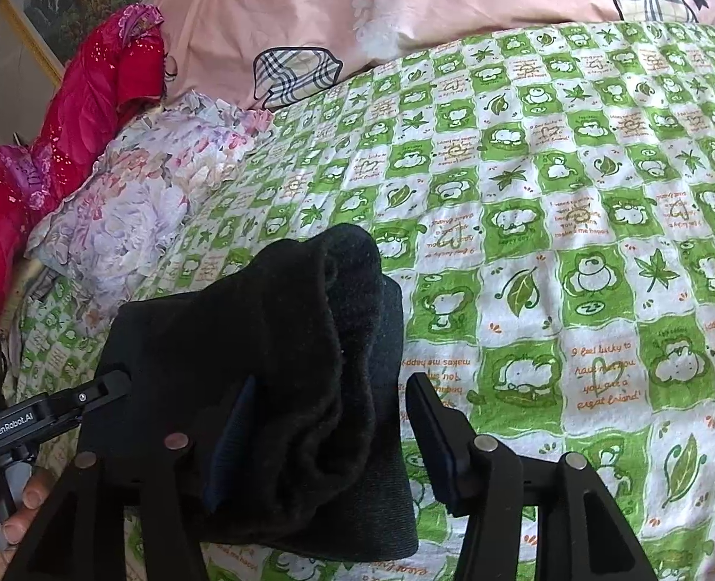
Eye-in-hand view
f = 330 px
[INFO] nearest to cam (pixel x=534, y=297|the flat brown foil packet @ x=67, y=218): Not in frame
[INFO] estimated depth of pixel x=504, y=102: 23.5 centimetres
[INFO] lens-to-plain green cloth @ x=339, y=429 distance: No plain green cloth in view
